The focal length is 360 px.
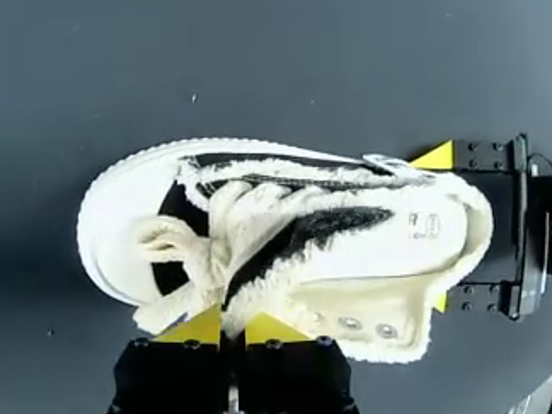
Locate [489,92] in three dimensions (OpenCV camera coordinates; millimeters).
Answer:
(203, -100, 281)

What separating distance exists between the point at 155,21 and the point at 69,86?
7.3 cm

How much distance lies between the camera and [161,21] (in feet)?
0.69

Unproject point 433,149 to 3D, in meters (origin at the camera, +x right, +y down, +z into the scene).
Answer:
(0.126, -0.043, 0.264)

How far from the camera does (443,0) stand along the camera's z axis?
26.8cm

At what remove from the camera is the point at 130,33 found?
20.6cm

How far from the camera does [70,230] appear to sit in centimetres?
20.1

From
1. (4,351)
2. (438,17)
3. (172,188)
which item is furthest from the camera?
(438,17)

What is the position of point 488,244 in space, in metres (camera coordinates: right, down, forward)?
(0.149, 0.029, 0.221)

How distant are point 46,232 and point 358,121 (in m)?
0.23

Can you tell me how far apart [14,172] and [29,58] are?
8.0 cm

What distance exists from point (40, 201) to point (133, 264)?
0.10 meters

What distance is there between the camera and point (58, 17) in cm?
19.2

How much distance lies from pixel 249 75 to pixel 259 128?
0.120ft

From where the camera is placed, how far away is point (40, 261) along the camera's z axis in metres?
0.20

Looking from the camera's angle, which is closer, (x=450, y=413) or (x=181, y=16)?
(x=181, y=16)

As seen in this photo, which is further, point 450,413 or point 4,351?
point 450,413

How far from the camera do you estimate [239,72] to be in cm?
22.5

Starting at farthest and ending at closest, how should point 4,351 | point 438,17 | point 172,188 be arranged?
point 438,17, point 4,351, point 172,188

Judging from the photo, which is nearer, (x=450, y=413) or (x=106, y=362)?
(x=106, y=362)

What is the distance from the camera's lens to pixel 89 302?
8.06 inches

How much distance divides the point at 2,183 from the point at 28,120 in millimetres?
46

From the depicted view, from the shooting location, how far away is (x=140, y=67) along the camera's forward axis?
0.684 feet
